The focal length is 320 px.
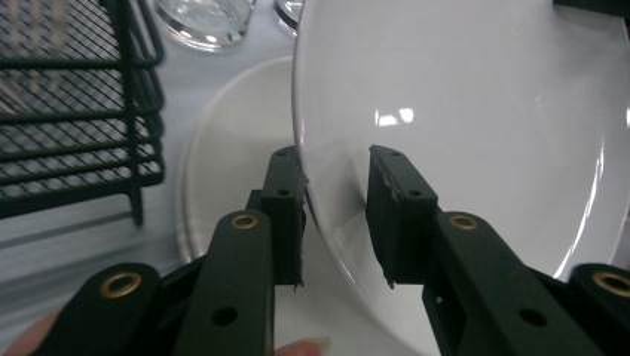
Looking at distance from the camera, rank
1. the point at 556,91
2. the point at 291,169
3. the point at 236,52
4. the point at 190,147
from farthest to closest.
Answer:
the point at 236,52 > the point at 556,91 > the point at 190,147 > the point at 291,169

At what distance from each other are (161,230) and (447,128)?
128 mm

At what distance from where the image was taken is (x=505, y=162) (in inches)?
6.30

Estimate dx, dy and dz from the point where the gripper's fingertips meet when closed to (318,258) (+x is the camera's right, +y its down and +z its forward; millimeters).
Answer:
(-8, 34, 33)

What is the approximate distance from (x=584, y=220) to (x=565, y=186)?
0.78 inches

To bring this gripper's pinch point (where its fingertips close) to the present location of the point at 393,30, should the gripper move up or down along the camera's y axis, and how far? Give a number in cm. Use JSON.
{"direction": "up", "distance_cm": 5.5}

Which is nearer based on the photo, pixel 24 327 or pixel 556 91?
pixel 24 327

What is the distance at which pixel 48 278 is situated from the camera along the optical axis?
106 mm

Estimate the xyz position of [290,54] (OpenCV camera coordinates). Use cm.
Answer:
(-1.8, -8.9, 23.0)

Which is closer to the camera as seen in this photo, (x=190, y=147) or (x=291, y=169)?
(x=291, y=169)

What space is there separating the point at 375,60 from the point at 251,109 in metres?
0.074

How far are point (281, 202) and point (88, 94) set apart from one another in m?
0.129

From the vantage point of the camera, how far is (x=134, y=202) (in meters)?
0.109

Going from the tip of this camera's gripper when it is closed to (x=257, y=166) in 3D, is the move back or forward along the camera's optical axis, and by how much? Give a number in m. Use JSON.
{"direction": "forward", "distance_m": 0.045}

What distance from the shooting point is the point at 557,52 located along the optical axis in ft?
0.527

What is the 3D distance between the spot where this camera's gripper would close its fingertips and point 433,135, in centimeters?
5.1

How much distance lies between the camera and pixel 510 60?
6.04 inches

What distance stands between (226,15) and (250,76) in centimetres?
4.9

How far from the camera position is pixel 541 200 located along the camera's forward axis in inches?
6.53

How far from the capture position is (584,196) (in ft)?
0.560

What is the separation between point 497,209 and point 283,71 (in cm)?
13.2

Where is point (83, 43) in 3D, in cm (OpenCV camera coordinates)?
(-11.7, -6.8, 16.2)

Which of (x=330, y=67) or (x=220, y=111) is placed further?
(x=220, y=111)

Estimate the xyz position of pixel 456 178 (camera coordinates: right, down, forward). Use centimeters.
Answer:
(6.2, 0.0, 14.1)

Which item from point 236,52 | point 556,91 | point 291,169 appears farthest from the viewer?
point 236,52

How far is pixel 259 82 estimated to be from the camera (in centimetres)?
17.1

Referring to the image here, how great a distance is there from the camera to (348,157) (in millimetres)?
109
